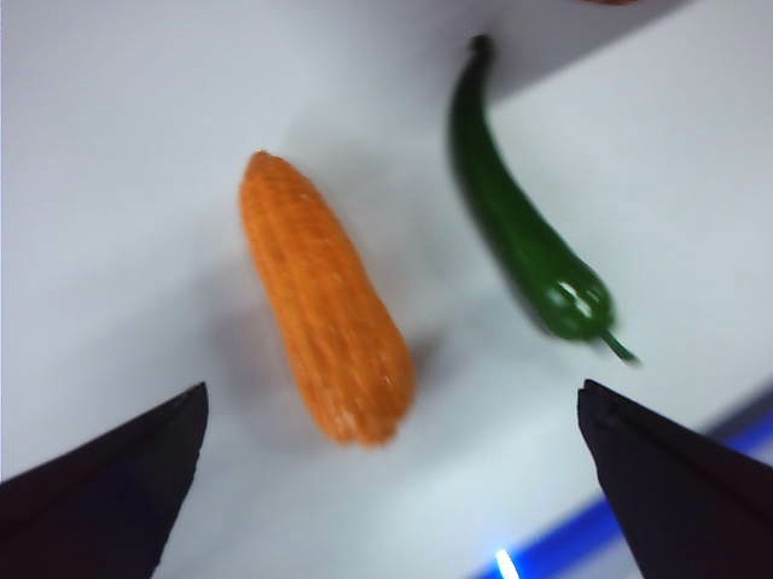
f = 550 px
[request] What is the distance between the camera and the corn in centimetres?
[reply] 20.7 cm
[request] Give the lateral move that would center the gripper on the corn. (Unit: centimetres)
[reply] left 2.6 cm
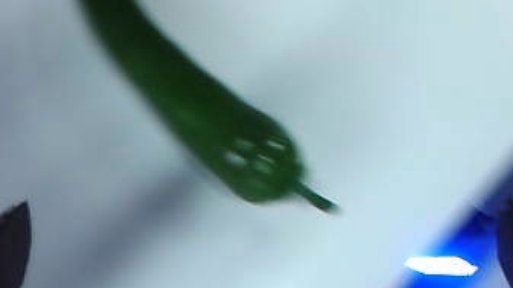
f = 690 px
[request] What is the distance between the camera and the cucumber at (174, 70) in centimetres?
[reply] 24.6 cm
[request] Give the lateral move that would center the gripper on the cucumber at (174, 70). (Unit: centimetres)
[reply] left 3.3 cm
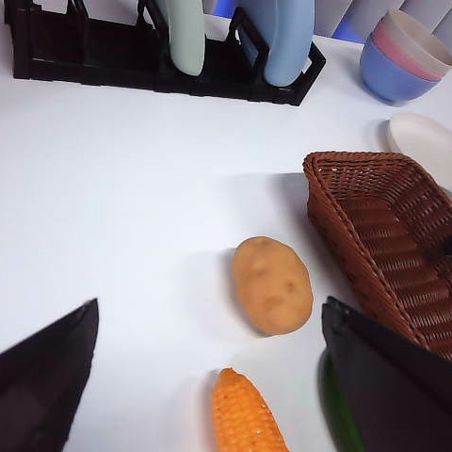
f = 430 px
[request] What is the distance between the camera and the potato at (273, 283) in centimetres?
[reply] 34.6 cm
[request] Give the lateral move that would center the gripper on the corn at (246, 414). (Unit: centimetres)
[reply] right 2.2 cm
